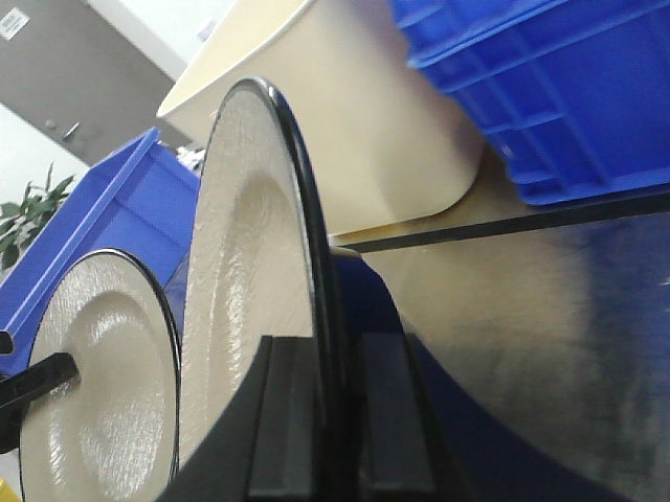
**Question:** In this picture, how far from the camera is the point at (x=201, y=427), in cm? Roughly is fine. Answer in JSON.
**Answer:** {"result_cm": 25}

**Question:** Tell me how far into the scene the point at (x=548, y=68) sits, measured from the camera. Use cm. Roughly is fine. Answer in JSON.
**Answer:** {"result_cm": 29}

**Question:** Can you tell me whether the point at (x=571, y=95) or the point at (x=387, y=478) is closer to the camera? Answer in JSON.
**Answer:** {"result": "point at (x=387, y=478)"}

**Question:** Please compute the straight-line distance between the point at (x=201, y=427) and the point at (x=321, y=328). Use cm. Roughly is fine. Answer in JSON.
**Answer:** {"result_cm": 17}

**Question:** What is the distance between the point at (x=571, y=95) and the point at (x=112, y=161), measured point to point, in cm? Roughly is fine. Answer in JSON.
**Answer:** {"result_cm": 90}

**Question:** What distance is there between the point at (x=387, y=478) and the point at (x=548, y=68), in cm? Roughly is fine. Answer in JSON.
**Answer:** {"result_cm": 27}

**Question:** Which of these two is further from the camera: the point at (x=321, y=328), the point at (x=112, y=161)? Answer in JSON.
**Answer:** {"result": "point at (x=112, y=161)"}

